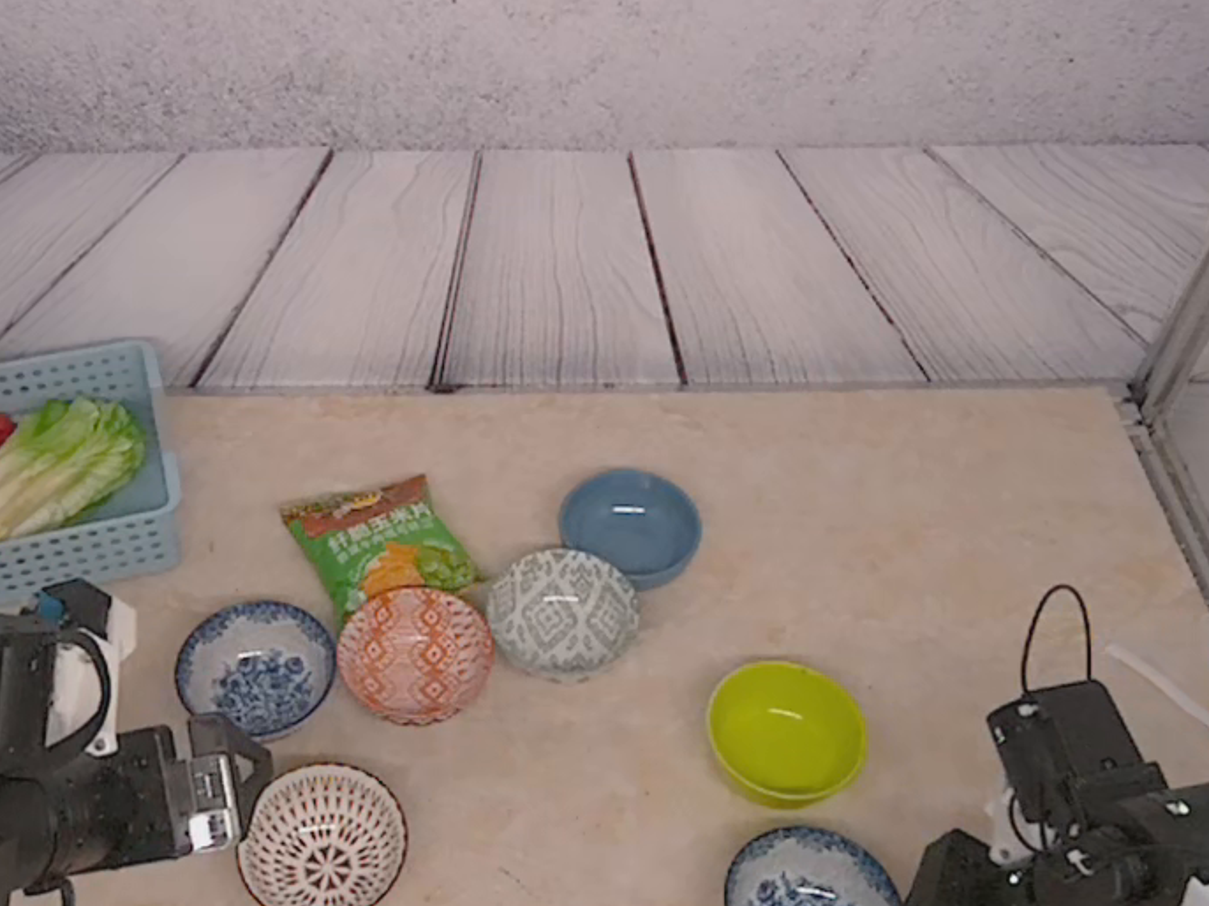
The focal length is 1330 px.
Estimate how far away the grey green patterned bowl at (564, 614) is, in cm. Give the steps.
Actual size ≈ 10.6 cm
Edge pixels: (534, 673), (594, 554)
Apparent size = √((594 − 534)² + (673 − 554)²) = 133 px
Distance from the camera = focal length × actual size ÷ apparent size = 1330 × 10.6 ÷ 133 = 106.0 cm
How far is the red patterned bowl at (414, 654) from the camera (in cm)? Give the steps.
Actual size ≈ 10.4 cm
Edge pixels: (414, 586), (414, 721)
Apparent size = 721 − 586 = 135 px
Distance from the camera = focal length × actual size ÷ apparent size = 1330 × 10.4 ÷ 135 = 102.5 cm
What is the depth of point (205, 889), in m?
0.93
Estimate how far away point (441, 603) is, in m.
1.02
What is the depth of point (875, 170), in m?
1.09
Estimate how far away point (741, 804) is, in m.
0.95
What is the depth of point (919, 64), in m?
1.02
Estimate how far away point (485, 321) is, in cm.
121.5
